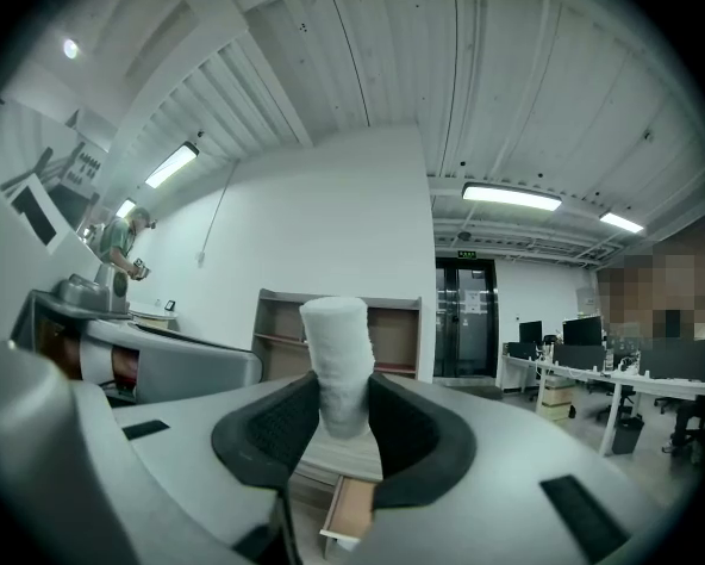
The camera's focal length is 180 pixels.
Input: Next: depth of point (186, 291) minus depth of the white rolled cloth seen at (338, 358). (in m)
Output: 1.23 m
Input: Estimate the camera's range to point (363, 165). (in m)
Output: 1.22 m
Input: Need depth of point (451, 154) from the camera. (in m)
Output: 1.55 m
